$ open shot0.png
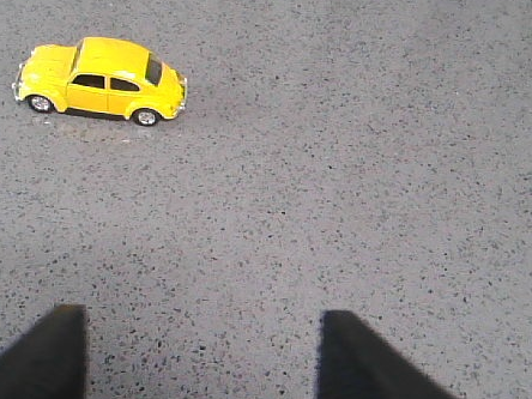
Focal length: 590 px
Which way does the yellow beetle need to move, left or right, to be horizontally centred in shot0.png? right
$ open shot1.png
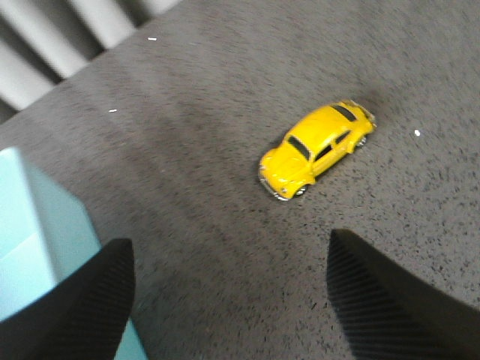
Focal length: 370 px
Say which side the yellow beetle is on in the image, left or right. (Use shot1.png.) right
